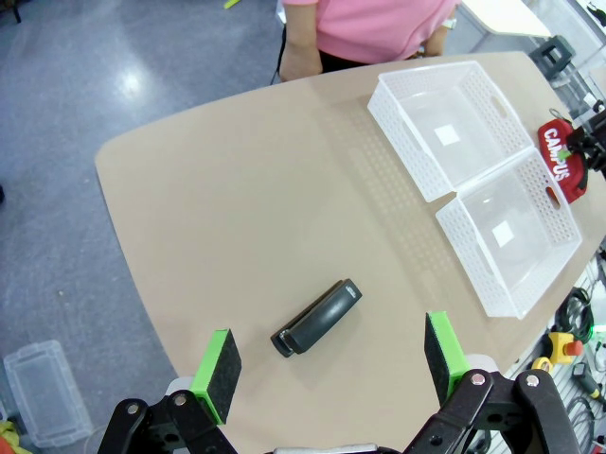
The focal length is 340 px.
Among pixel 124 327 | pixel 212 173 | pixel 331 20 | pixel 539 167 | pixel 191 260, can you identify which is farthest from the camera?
pixel 124 327

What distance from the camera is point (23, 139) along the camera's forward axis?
1215mm

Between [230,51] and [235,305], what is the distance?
166.5 centimetres

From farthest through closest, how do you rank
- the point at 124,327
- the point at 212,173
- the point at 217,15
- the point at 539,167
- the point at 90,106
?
1. the point at 217,15
2. the point at 90,106
3. the point at 124,327
4. the point at 539,167
5. the point at 212,173

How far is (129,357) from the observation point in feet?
3.58

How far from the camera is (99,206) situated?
1233 mm

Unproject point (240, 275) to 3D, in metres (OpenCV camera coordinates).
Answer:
(-0.078, 0.054, 0.418)

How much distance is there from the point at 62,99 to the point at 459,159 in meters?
1.76

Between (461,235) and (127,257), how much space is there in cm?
46.7

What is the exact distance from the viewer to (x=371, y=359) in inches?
16.85

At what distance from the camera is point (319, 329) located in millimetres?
373

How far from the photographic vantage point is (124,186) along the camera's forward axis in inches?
16.15

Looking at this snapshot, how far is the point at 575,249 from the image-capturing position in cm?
50.9

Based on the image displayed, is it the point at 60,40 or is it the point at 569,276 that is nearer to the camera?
the point at 569,276

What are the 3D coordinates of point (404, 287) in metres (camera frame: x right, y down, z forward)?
(0.145, 0.078, 0.473)

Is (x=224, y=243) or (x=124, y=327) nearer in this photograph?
(x=224, y=243)

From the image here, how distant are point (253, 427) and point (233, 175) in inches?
12.88

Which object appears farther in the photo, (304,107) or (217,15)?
(217,15)

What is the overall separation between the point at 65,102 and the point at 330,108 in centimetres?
152.8

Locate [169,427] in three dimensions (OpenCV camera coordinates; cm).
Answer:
(-4.1, 5.9, 8.7)

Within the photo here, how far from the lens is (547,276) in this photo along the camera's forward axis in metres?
0.49

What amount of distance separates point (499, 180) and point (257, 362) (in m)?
0.55

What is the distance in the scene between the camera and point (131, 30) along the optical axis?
5.104 feet
